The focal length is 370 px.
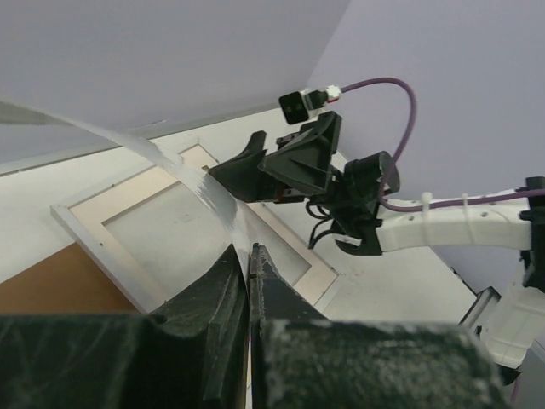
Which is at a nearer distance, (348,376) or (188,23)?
(348,376)

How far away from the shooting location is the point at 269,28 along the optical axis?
2.620 feet

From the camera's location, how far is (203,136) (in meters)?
0.870

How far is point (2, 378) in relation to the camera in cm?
2.9

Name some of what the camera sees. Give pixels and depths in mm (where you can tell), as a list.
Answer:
- sheet (158, 155)
- cream mat (133, 192): 688 mm

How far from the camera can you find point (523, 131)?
2.462 feet

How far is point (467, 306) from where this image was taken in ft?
2.808

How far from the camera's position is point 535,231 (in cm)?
41.9

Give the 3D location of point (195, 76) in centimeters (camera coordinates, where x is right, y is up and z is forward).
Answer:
(-16.2, 26.9, 77.1)

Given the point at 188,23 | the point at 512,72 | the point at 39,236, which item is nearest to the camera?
the point at 39,236

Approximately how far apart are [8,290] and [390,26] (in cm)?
92.1

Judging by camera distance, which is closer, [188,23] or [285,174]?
[285,174]

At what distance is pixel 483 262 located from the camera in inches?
35.10

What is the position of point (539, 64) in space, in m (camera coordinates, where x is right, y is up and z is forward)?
(0.499, 0.262, 0.699)

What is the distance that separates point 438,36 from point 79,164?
78.8 centimetres

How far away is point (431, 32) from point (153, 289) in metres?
0.776

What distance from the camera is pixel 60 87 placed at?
59.0cm

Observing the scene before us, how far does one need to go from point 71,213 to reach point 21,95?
199 millimetres
